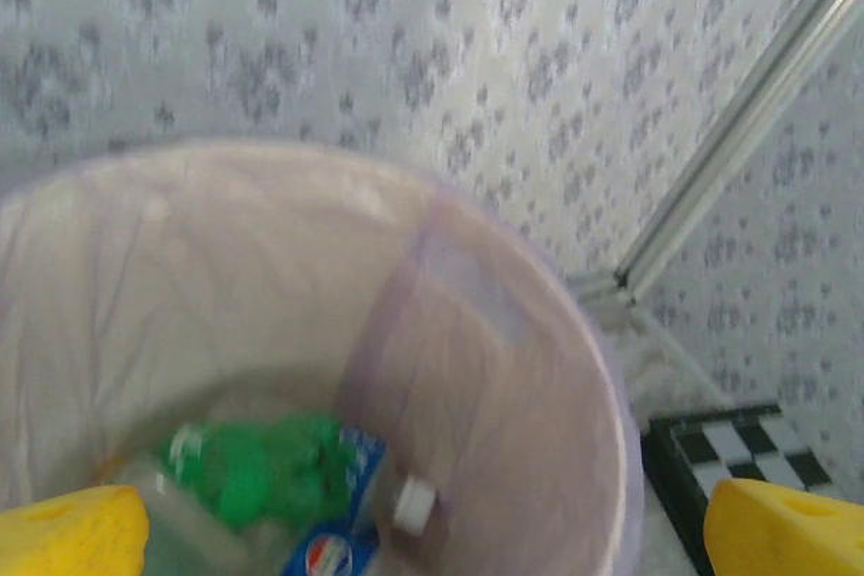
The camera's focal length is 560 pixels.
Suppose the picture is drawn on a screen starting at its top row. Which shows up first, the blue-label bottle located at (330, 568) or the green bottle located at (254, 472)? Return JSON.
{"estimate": "the green bottle"}

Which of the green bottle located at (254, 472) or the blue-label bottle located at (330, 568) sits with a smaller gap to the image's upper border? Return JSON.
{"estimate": "the green bottle"}

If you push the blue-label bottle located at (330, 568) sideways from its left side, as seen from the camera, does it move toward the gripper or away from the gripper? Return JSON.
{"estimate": "toward the gripper"}

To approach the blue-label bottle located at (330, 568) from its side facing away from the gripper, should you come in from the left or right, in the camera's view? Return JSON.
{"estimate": "left"}

